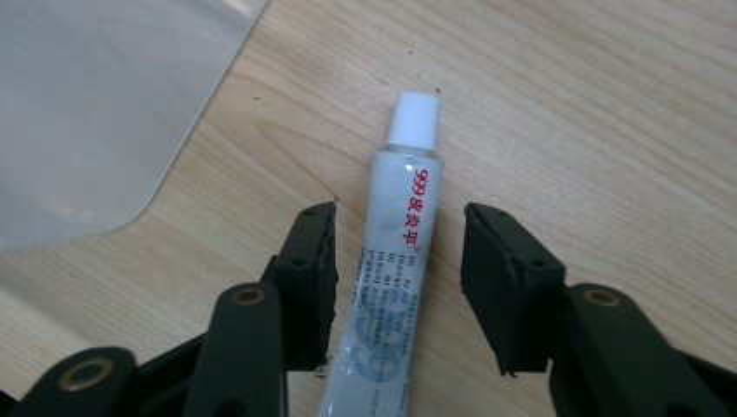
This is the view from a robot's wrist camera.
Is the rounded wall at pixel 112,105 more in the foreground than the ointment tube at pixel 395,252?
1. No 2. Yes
1.

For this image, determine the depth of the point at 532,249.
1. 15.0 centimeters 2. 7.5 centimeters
2.

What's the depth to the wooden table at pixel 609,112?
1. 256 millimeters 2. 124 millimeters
2.

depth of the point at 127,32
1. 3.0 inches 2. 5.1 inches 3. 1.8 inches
2.

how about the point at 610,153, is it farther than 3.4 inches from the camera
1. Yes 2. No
1.

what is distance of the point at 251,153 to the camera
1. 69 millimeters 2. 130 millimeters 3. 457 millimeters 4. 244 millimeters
2.

